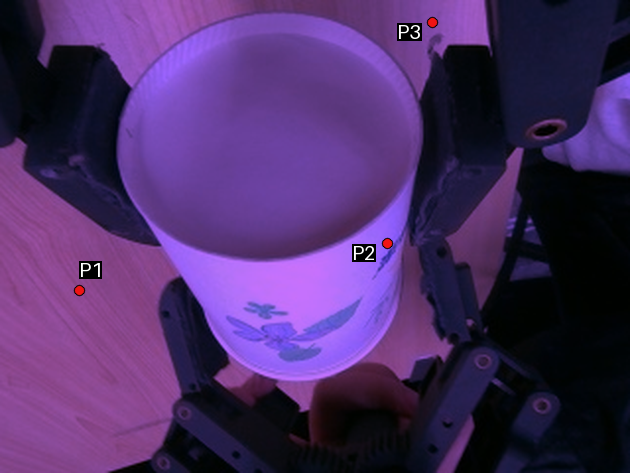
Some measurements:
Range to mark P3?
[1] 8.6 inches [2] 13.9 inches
1
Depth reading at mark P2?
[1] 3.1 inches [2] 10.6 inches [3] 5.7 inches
1
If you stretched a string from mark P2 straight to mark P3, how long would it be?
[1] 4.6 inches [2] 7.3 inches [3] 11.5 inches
2
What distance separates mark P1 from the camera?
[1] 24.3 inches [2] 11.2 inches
2
